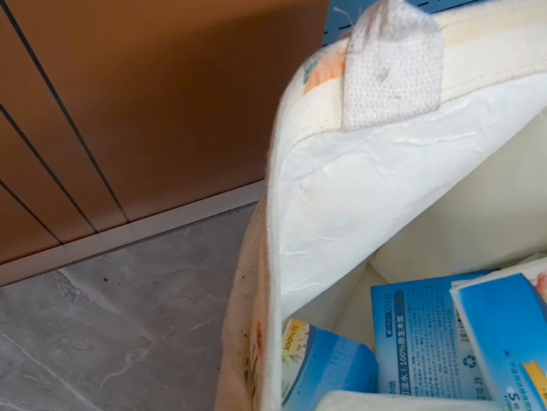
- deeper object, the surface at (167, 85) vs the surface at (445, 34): the surface at (167, 85)
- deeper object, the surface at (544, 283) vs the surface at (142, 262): the surface at (142, 262)
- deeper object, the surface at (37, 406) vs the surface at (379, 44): the surface at (37, 406)
